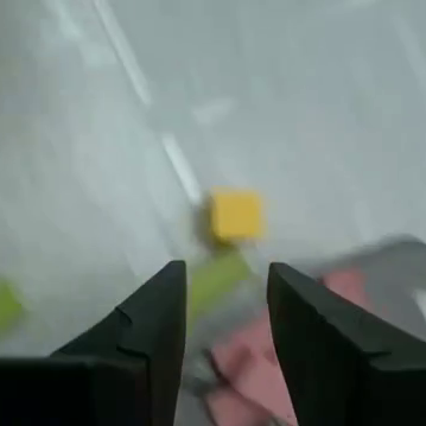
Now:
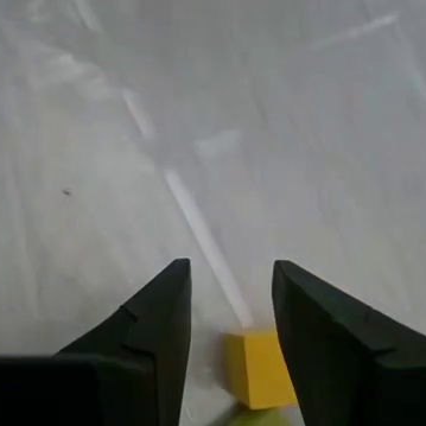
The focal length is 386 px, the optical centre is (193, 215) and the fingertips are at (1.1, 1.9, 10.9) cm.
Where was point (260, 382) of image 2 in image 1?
[228, 218]
